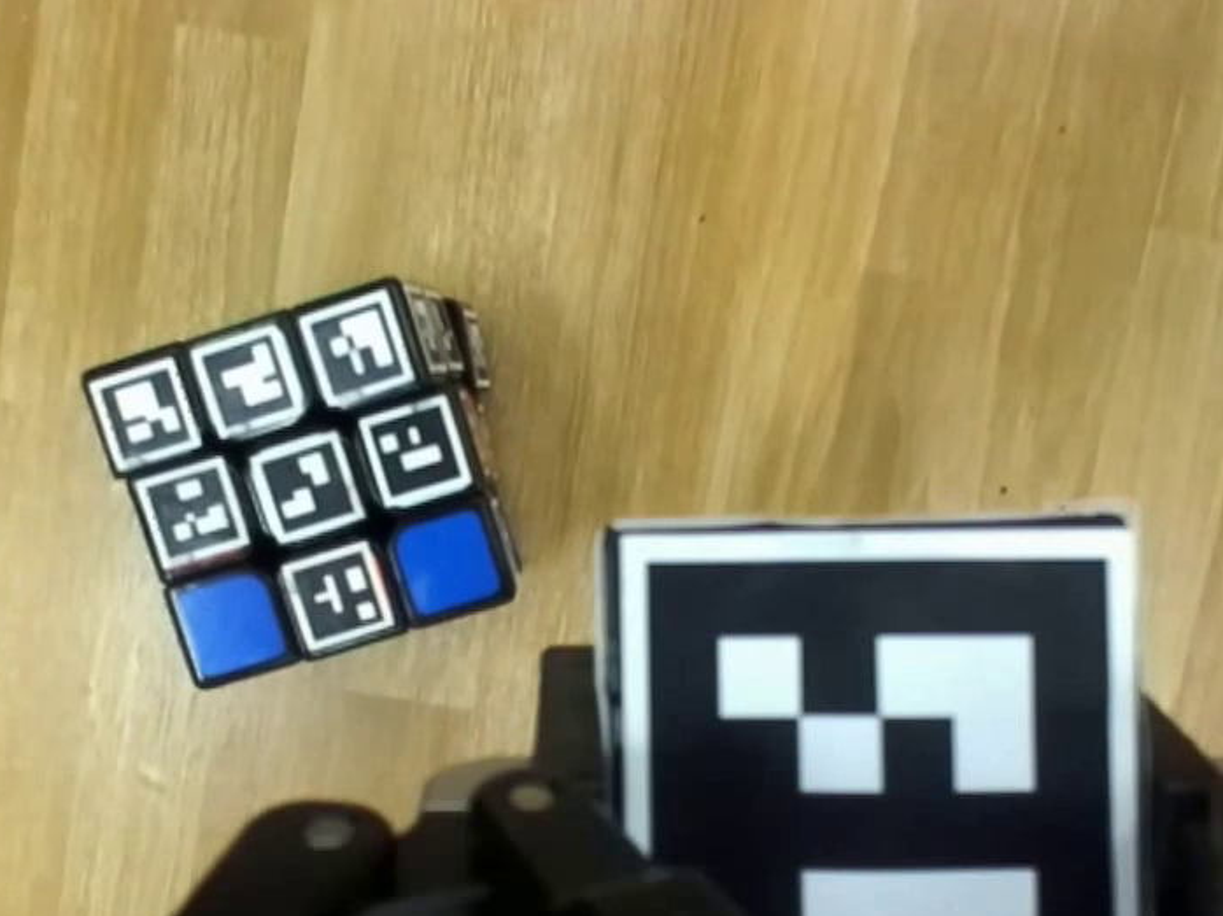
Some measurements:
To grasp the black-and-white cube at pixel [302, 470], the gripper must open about 0.6 in.
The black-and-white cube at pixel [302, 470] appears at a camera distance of 8.1 in.
